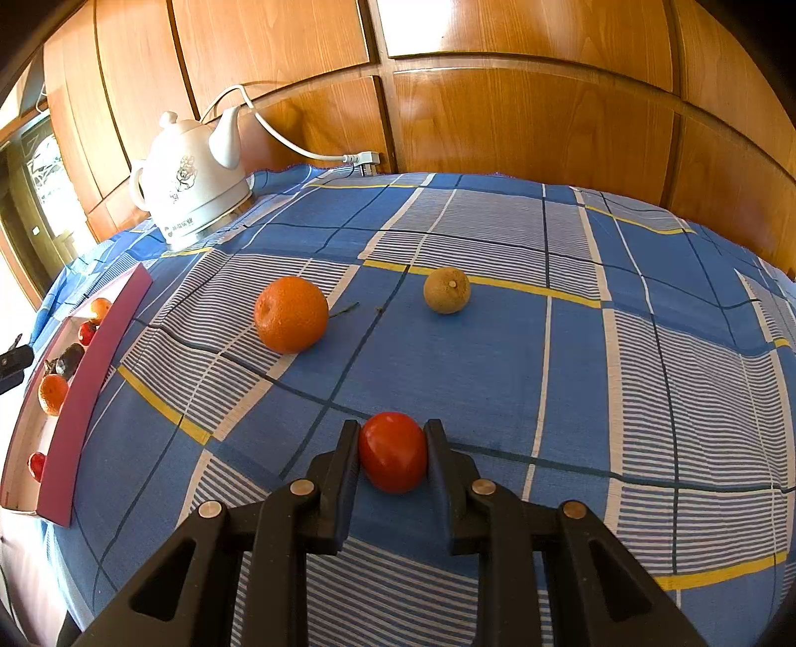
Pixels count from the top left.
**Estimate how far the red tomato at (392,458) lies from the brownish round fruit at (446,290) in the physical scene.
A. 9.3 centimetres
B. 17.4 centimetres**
A

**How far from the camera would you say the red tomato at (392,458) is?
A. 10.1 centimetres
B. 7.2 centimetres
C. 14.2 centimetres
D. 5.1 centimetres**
A

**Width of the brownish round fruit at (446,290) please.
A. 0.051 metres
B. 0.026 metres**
B

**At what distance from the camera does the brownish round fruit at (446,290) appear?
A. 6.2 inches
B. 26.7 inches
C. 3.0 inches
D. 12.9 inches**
A

